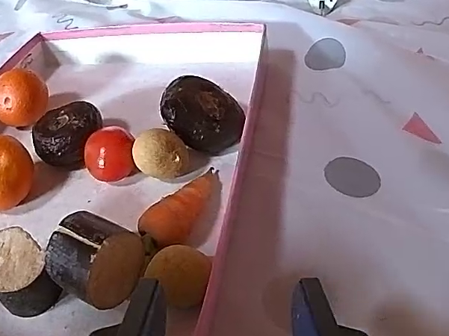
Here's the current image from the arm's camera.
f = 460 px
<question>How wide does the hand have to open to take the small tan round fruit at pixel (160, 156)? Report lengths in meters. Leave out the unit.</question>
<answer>0.028</answer>
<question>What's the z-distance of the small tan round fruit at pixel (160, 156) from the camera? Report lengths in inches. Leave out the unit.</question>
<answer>8.9</answer>
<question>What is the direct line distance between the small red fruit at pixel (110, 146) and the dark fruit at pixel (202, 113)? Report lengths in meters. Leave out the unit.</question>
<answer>0.051</answer>
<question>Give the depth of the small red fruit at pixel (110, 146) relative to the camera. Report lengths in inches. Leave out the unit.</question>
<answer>9.1</answer>
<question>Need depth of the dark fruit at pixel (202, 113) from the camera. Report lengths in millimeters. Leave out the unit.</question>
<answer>241</answer>
